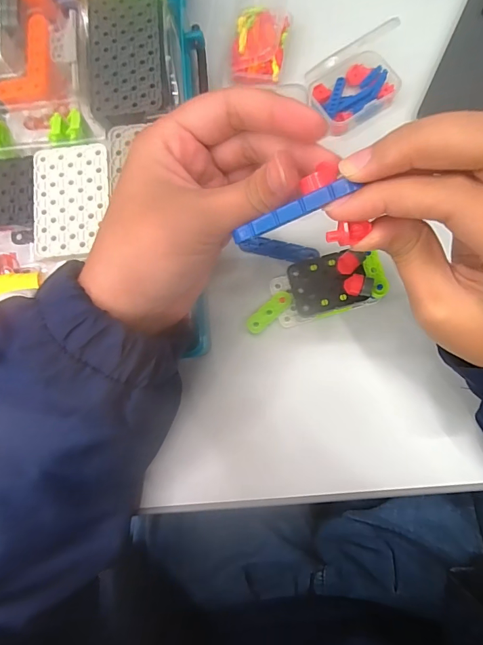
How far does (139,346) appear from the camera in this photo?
0.588ft

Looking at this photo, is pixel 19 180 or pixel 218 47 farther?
pixel 218 47

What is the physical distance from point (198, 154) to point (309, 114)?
0.173 ft

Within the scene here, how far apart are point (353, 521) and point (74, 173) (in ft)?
1.341

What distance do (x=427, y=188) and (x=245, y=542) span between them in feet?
1.207

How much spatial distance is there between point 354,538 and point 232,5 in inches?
19.90

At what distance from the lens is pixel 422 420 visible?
10.09 inches

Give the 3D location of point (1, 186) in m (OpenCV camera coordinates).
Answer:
(-0.165, -0.093, 0.273)

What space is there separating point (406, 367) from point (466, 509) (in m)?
0.219

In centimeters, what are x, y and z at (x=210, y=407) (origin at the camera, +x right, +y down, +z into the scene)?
(-2.1, 6.0, 26.8)

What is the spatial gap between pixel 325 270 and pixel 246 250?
64 millimetres

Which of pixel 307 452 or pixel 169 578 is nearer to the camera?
pixel 307 452

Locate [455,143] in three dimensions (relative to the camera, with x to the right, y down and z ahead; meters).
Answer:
(0.067, -0.056, 0.118)

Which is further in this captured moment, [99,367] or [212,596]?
[212,596]

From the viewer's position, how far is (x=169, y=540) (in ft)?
1.316

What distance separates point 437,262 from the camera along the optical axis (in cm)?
15.9

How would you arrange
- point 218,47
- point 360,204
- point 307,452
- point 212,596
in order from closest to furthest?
point 360,204
point 307,452
point 218,47
point 212,596

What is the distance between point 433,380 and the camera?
0.258m

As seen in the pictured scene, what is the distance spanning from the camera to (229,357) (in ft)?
0.901

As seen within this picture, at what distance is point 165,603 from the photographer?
1.090 ft

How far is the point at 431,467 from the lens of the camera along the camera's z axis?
249mm

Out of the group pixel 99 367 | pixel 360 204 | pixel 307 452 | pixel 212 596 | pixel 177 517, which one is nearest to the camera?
pixel 360 204

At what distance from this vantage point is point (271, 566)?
376 millimetres
